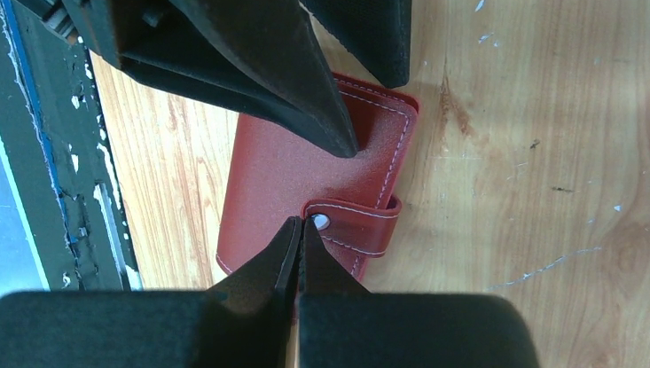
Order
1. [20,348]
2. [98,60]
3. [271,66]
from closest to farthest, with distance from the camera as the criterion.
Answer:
[20,348] → [271,66] → [98,60]

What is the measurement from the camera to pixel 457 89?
0.458ft

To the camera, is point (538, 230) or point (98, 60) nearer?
point (538, 230)

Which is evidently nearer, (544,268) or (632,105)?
(632,105)

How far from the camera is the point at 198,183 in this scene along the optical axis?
0.211m

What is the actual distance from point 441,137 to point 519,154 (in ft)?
0.091

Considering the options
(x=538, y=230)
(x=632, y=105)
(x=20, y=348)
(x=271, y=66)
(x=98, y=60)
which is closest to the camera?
(x=20, y=348)

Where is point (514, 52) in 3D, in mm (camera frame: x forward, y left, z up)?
(128, -64, 44)

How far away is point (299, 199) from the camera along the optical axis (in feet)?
0.513

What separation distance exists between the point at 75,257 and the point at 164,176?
0.438 feet

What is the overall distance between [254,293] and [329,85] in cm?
5.3

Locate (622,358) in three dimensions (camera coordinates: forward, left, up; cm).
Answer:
(14.5, -11.1, -6.5)

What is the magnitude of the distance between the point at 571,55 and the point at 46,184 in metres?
0.326

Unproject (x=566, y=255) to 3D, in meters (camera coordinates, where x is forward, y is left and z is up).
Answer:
(0.142, -0.089, -0.026)

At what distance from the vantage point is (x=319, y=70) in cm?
8.8

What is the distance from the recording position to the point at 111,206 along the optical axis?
254mm

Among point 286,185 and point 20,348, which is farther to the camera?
point 286,185

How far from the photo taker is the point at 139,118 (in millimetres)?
215

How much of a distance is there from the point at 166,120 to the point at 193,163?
0.028 m

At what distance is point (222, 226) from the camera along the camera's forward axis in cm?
18.3

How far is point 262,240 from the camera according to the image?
0.561 feet

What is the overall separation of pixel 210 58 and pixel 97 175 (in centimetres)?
19.9

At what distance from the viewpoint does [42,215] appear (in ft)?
0.954
